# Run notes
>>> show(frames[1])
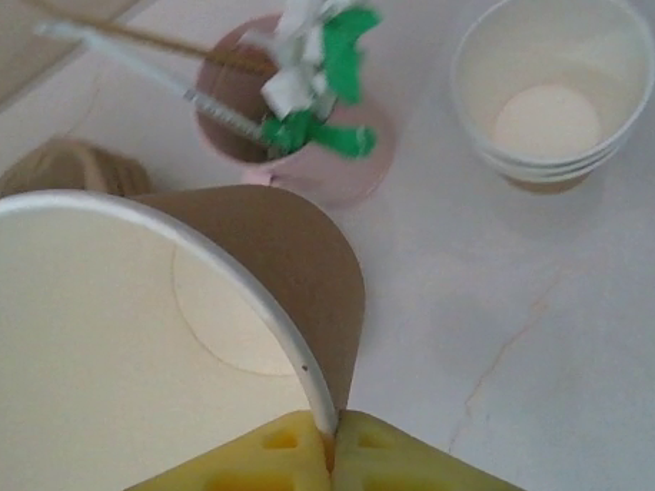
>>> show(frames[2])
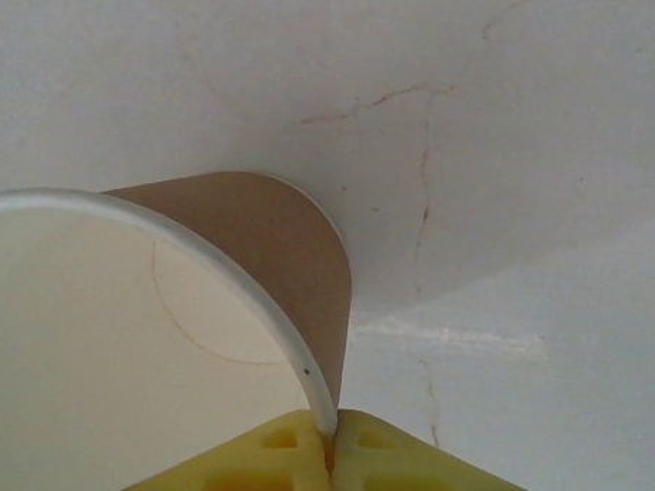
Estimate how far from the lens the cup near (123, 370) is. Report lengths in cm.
Approximately 15.1 cm.
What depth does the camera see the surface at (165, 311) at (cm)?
Approximately 17.5 cm.
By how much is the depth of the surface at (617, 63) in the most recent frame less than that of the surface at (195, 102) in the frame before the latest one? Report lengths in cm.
18.1 cm.
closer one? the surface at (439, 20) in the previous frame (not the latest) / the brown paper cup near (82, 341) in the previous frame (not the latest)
The brown paper cup near (82, 341) in the previous frame (not the latest).
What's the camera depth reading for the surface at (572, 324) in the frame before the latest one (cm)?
Approximately 34.4 cm.
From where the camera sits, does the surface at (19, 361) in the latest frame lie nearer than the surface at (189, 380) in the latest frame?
Yes.
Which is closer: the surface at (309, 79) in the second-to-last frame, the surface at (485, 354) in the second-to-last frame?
The surface at (309, 79) in the second-to-last frame.
